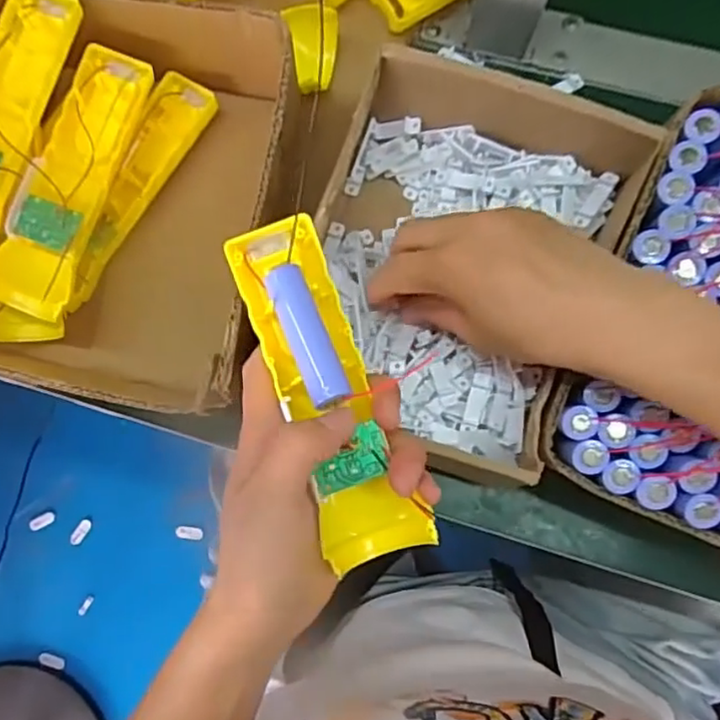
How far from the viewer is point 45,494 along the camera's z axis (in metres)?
1.067

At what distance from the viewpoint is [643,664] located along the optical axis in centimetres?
52.0

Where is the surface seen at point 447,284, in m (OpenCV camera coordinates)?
(0.041, -0.035, 0.339)

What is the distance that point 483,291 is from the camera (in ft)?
1.085

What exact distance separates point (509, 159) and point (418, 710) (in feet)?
1.077

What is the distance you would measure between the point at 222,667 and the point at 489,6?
407 mm

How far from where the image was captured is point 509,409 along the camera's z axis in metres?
0.389

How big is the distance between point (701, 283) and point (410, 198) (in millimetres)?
176

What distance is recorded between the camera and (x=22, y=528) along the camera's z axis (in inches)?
40.99

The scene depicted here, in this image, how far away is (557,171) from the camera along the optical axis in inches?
16.51

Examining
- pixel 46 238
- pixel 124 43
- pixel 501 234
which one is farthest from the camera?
pixel 124 43

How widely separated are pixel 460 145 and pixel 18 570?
1024 mm

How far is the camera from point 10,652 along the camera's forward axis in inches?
38.40

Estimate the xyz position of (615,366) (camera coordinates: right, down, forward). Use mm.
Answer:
(118, 7, 323)

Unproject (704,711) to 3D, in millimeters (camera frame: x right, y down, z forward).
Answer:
(285, 299, 535)

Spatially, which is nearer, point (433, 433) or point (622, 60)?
point (433, 433)

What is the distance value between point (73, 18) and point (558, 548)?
430 mm

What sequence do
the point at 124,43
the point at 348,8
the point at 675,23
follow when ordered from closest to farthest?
the point at 124,43
the point at 348,8
the point at 675,23

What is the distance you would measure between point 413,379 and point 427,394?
1.3cm

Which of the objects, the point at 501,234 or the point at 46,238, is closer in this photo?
the point at 501,234

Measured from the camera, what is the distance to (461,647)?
1.313 ft

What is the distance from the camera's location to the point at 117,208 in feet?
1.315

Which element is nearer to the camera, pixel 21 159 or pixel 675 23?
pixel 21 159
